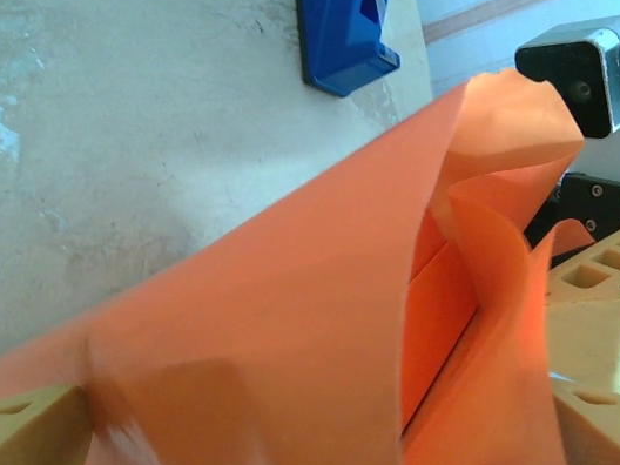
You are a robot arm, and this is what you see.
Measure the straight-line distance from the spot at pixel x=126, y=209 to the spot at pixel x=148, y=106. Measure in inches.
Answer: About 2.5 inches
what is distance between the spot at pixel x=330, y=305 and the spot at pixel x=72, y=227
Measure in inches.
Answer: About 7.4 inches
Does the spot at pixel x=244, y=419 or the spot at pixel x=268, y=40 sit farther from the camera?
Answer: The spot at pixel x=268, y=40
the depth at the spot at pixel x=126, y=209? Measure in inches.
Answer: About 9.6 inches
